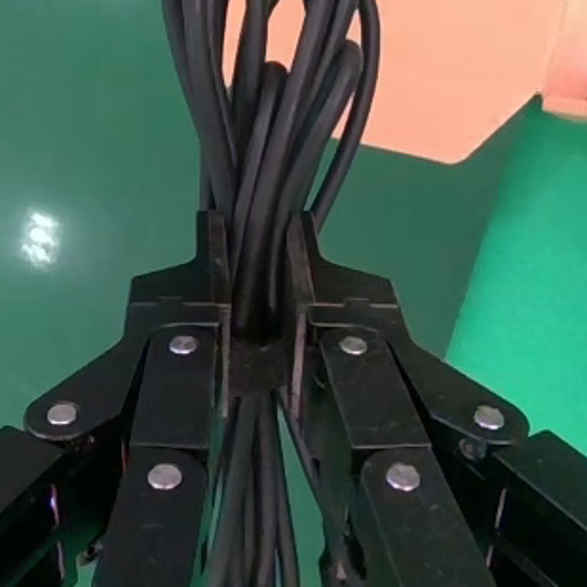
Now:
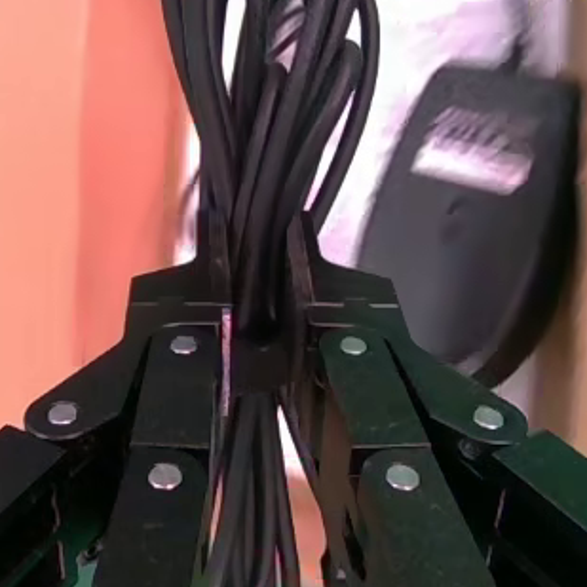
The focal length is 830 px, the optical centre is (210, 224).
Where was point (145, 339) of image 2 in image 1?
on the gripper
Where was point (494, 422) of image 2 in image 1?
on the gripper
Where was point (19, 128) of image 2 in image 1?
out of view
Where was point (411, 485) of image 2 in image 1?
on the gripper
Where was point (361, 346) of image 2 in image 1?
on the gripper
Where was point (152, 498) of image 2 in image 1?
on the gripper
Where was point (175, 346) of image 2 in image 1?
on the gripper
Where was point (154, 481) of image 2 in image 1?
on the gripper
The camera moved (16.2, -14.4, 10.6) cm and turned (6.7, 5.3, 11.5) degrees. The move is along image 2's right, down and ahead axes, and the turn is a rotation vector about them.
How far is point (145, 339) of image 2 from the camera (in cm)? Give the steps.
In image 1: it moves with the camera, so can't triangulate
Depth ≈ 12.7 cm
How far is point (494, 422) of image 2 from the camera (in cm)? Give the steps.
In image 1: it moves with the camera, so can't triangulate
Depth ≈ 10.6 cm
